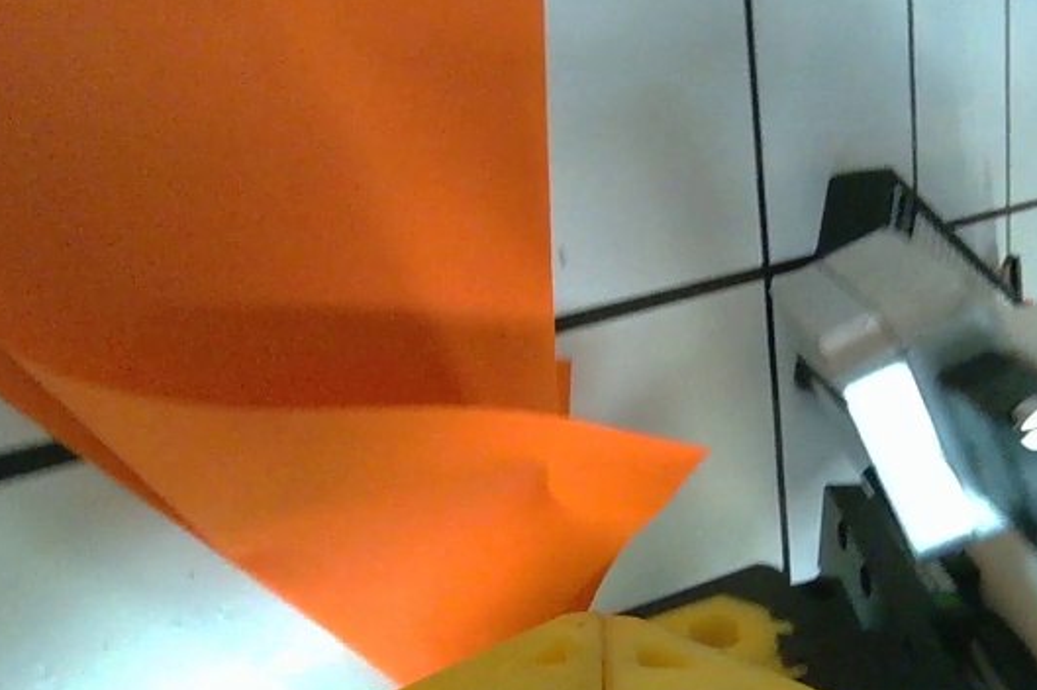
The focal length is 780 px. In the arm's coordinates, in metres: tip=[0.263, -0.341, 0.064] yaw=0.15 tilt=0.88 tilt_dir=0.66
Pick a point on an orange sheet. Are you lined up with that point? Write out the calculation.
Orange sheet: at (257, 232)
Going straight down, the gripper lands at: (367, 562)
Gap right in the picture: about -0.016 m
Gap up in the picture: about 0.054 m
Picture right, in the arm's axes = (cos(yaw), sin(yaw)) = (cos(0.15), sin(0.15)) = (0.989, 0.149)
Picture up, in the arm's axes = (-sin(yaw), cos(yaw)) = (-0.149, 0.989)
Move = gap right * picture right + gap up * picture up = -0.016 * (0.989, 0.149) + 0.054 * (-0.149, 0.989) = (-0.024, 0.051) m
New position = tip + move = (0.263, -0.341) + (-0.024, 0.051) = (0.239, -0.290) m
Distance to move = sqrt((-0.024)^2 + 0.051^2) = 0.056 m
Lined up (within 0.02 m)? 0.056 >= 0.02, so no
